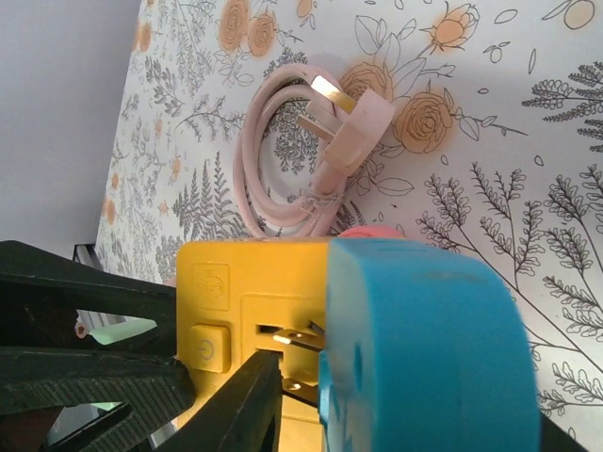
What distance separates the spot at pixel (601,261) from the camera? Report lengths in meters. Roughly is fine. 0.12m
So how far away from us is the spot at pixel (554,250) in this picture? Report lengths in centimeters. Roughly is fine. 13cm
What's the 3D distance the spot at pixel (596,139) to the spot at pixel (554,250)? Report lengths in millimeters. 38mm
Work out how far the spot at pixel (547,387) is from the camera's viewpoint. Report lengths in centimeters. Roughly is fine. 13cm
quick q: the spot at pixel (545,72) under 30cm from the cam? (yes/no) yes
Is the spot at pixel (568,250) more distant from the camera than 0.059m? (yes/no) yes
